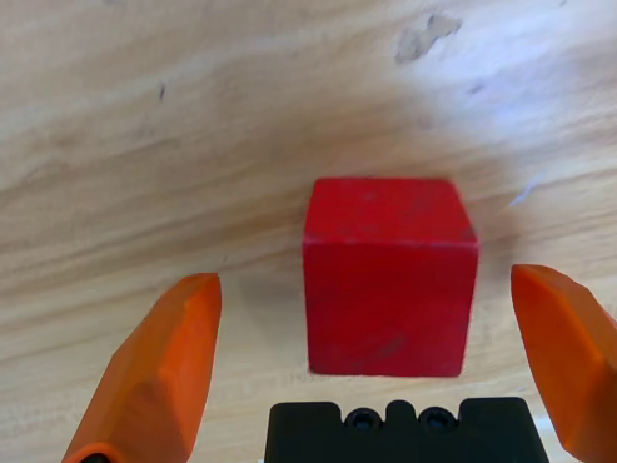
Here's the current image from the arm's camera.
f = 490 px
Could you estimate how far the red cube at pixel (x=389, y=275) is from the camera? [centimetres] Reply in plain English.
It's about 10.9 centimetres away.
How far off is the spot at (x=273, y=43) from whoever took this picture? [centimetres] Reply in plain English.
It's about 13.0 centimetres away.
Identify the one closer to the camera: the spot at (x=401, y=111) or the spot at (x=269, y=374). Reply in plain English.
The spot at (x=401, y=111), it seems.
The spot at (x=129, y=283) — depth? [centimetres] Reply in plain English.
Approximately 16.9 centimetres.
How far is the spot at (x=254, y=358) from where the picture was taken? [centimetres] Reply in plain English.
The depth is 17.9 centimetres.
